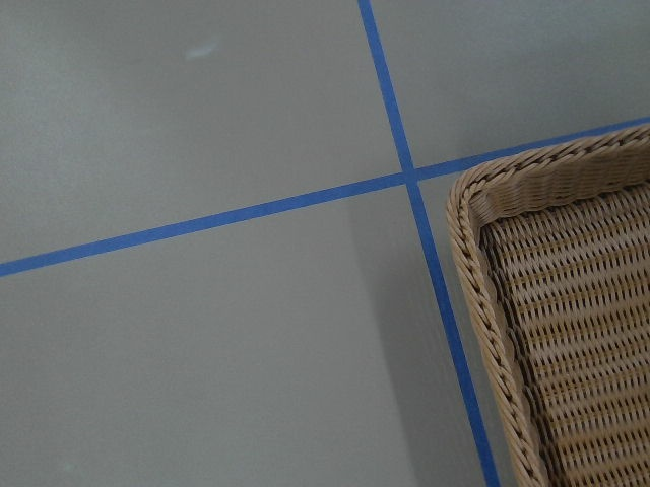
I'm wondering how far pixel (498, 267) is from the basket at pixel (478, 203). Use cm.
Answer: About 5.9 cm.
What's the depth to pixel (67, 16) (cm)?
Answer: That's 39.2 cm.
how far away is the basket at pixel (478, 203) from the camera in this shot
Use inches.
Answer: It's 12.6 in away.
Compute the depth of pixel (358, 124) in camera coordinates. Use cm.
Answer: Roughly 38.2 cm.
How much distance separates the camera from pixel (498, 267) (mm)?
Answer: Estimated at 350 mm.
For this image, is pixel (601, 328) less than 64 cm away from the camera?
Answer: Yes.
